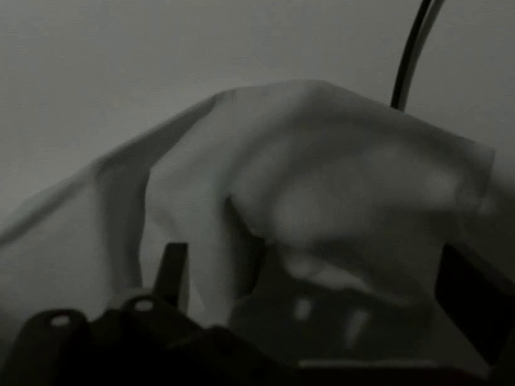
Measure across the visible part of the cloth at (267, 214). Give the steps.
Physical size ≈ 21.1 cm
Edges: (25, 204), (459, 223)
Size in pixels = sqrt((459 - 25)^2 + (223 - 204)^2) = 434 px
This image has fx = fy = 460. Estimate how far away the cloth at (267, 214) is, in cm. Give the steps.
Distance = focal length * physical size / size in pixels = 460 * 21.1 / 434 = 22.4 cm
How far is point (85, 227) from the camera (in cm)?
21.3
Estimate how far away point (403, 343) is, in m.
0.235
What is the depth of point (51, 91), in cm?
21.7
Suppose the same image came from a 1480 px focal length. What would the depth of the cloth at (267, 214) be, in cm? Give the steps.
Distance = focal length * physical size / size in pixels = 1480 * 21.1 / 434 = 72.0 cm
